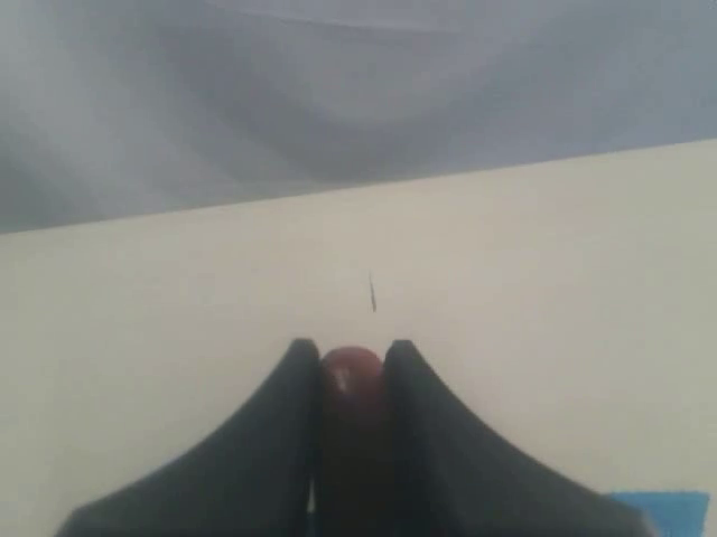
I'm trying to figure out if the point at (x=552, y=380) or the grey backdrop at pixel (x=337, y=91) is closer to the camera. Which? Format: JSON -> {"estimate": "point at (x=552, y=380)"}
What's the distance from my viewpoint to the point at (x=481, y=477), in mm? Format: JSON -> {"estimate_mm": 66}
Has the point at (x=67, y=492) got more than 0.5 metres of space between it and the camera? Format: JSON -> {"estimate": false}
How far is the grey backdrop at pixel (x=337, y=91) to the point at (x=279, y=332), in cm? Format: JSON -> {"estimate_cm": 41.4}
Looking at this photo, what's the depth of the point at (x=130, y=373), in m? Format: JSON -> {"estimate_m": 0.240}
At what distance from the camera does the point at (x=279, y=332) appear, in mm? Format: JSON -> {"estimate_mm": 261}
